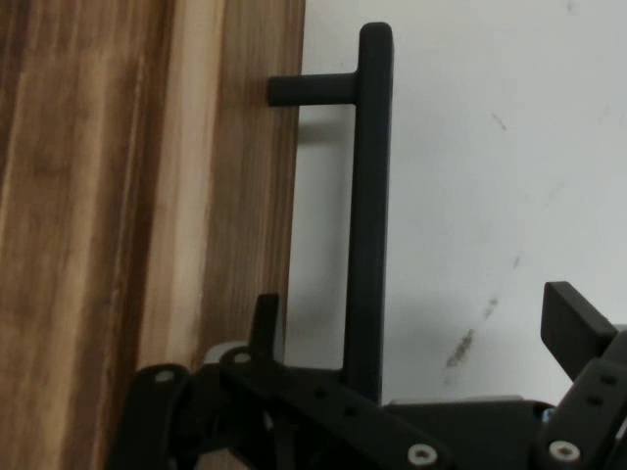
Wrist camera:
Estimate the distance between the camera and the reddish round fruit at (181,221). reddish round fruit not visible
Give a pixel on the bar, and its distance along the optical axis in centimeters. (367,206), 24.0 cm
